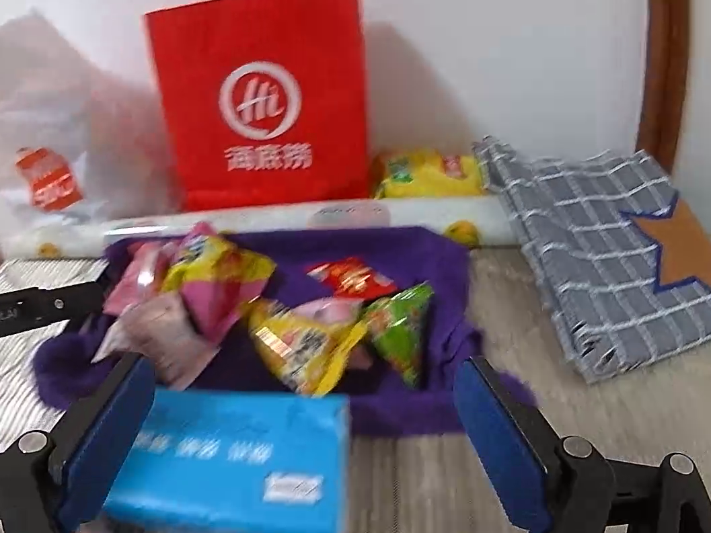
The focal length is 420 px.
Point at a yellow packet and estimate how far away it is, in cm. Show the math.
Position in the image: (304, 351)
Endpoints: (253, 339), (347, 362)
Span in the image = √((347 − 253)² + (362 − 339)²) = 97 px
True span ≈ 6.3 cm
Distance from the camera = focal length × true span / span in the image = 420 × 6.3 / 97 = 27.3 cm
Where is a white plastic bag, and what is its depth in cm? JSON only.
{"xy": [72, 145], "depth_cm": 41.4}
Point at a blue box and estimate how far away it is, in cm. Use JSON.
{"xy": [255, 466], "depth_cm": 18.7}
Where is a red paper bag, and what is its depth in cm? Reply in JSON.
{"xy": [263, 75], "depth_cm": 39.6}
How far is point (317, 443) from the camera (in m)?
0.197
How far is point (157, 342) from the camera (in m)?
0.309
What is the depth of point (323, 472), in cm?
18.4
